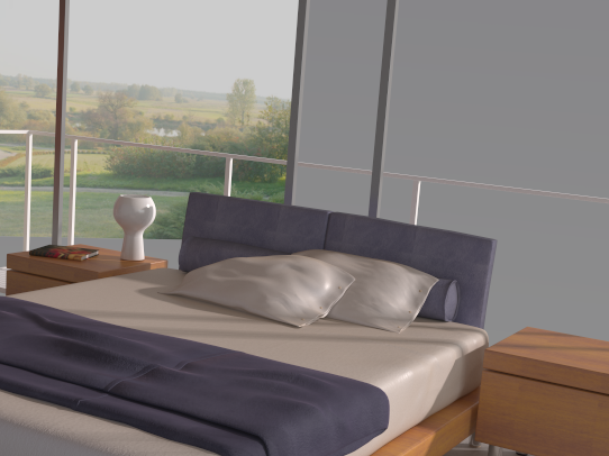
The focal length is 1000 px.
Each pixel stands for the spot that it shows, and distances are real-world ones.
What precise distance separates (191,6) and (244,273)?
20.6 metres

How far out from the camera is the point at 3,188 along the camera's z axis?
23200 mm

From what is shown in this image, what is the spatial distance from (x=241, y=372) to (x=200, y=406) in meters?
0.37

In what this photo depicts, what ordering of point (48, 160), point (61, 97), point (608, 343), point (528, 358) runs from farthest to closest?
1. point (48, 160)
2. point (61, 97)
3. point (608, 343)
4. point (528, 358)

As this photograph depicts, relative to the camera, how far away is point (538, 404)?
387 cm

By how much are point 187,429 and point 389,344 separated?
1.37 meters

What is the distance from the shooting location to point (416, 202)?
590cm

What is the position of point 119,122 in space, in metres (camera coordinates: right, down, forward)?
(-4.39, -2.49, 23.91)

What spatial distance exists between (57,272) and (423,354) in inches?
84.6

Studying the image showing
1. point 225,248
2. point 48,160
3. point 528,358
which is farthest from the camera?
point 48,160

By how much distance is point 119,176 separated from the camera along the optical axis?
949 inches

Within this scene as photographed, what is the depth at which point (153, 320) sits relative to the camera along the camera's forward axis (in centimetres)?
400

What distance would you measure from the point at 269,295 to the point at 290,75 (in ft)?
70.2

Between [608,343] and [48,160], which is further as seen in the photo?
[48,160]

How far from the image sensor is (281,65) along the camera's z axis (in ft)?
82.4

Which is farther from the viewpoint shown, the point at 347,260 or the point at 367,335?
the point at 347,260

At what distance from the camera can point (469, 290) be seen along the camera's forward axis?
4469 mm

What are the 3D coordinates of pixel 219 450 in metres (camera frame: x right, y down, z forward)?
(-0.22, 0.59, 2.61)

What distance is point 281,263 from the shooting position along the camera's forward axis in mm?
4406

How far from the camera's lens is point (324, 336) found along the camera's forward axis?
13.0 ft

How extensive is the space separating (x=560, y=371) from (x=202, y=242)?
197 centimetres

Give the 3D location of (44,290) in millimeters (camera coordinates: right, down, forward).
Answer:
(-1150, 277, 4418)

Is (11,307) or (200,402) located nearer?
(200,402)
